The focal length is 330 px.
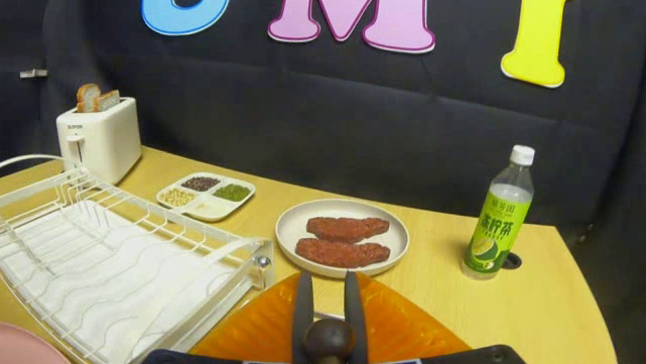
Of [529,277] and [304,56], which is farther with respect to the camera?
[304,56]

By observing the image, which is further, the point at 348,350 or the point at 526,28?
the point at 526,28

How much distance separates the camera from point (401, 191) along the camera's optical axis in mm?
720

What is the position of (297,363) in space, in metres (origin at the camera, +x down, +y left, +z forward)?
(0.057, 0.007, 0.077)

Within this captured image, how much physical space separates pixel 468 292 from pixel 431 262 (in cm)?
8.4

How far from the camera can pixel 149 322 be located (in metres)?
0.298

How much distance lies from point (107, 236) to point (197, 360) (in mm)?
466

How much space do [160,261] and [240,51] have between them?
52.1 centimetres

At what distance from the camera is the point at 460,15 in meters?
0.536

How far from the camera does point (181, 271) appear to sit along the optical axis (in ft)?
1.284

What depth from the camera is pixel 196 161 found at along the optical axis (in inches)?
29.90

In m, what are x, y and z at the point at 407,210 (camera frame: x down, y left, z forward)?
(0.065, -0.162, 0.624)

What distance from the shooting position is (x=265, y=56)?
651mm

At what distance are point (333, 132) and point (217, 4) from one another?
43.2cm

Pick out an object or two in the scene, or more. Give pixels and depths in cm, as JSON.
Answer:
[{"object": "toaster", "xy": [99, 137], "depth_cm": 51.4}, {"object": "dish", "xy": [343, 238], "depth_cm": 48.9}, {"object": "green-labelled bottle", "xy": [499, 214], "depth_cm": 37.5}, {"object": "counter", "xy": [544, 310], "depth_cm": 34.0}]

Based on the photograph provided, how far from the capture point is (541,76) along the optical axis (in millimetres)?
552

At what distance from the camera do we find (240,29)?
634 mm

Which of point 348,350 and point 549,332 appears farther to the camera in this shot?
point 549,332
